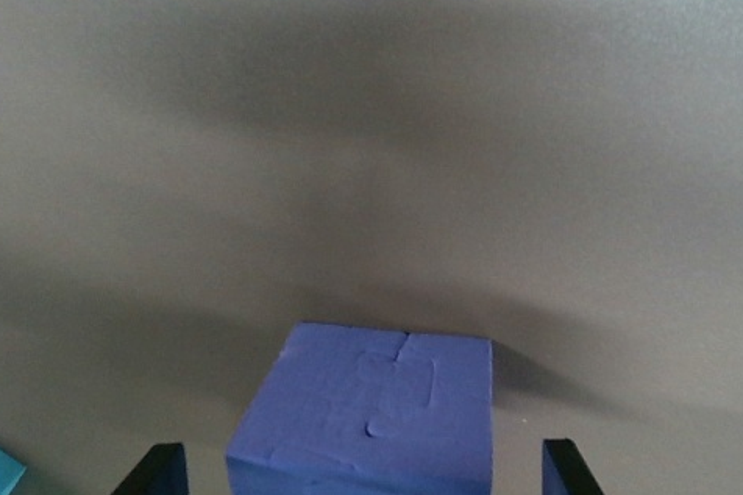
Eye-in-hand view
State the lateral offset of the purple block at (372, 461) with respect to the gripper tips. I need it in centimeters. 0.3 right
